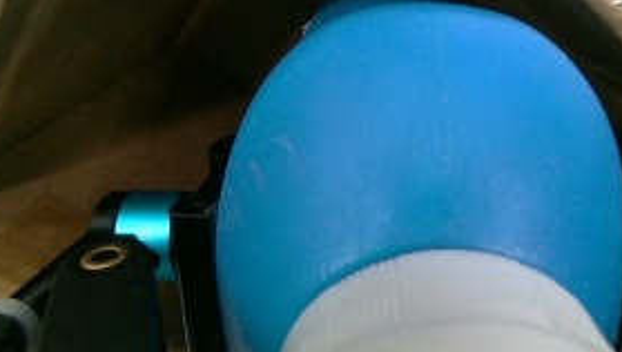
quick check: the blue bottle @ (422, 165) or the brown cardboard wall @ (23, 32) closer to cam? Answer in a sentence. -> From the camera's viewpoint, the closer of the blue bottle @ (422, 165) and the brown cardboard wall @ (23, 32) is the blue bottle.
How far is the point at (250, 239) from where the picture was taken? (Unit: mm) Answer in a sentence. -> The picture puts the point at (250, 239) at a depth of 72 mm.
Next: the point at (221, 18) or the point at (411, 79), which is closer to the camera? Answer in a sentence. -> Of the point at (221, 18) and the point at (411, 79), the camera is closer to the point at (411, 79).
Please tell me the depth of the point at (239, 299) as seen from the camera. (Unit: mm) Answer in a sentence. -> The point at (239, 299) is at a depth of 74 mm.
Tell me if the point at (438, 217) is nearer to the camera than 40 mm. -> No
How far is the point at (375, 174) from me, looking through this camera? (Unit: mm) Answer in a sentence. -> The picture puts the point at (375, 174) at a depth of 66 mm.
